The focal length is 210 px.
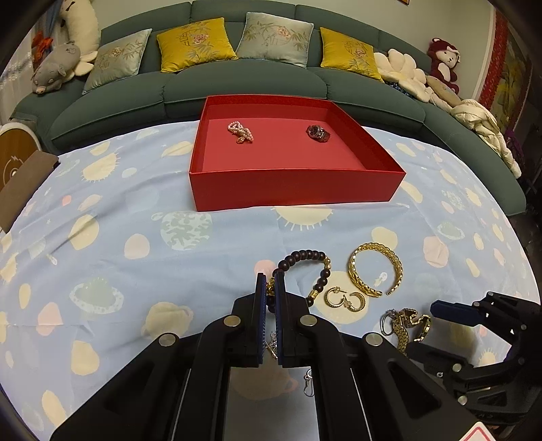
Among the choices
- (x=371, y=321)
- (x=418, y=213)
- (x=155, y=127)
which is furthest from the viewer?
(x=155, y=127)

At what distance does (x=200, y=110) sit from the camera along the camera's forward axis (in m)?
0.74

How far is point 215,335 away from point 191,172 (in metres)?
0.14

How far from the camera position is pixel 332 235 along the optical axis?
0.20 meters

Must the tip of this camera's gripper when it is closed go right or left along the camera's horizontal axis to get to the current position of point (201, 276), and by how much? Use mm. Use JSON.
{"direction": "left", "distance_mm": 59}

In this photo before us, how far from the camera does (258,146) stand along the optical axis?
29.6cm

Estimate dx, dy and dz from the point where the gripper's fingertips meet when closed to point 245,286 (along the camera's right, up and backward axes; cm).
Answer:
(-2.1, -1.2, -3.3)

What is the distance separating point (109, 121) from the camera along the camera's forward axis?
0.62 m

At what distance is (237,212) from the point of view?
207mm

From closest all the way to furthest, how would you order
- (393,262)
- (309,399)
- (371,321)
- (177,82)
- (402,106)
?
1. (309,399)
2. (371,321)
3. (393,262)
4. (177,82)
5. (402,106)

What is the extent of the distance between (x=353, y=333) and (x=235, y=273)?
110 mm

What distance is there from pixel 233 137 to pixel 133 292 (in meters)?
0.26

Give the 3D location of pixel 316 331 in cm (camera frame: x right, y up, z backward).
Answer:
(1.7, -4.0, -7.4)

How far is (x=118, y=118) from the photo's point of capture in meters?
0.63

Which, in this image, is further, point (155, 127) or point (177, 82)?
point (177, 82)

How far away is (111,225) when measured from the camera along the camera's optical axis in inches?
7.21

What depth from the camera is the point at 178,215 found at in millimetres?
199

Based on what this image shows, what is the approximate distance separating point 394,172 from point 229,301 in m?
0.22

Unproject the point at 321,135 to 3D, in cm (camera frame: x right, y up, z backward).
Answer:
(8.3, 15.4, -32.1)

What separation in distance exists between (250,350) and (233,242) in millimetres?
127

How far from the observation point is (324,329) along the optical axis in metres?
0.07

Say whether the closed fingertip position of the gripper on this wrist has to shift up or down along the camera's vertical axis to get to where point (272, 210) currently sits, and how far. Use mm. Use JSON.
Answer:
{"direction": "up", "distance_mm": 52}

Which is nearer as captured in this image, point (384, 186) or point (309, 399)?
point (309, 399)

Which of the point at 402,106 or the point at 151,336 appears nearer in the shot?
the point at 151,336

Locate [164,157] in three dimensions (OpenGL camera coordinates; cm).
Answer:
(-15.4, 10.0, -26.1)

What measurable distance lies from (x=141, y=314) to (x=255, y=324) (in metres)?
0.12

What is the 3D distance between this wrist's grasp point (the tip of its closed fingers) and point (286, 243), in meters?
0.07
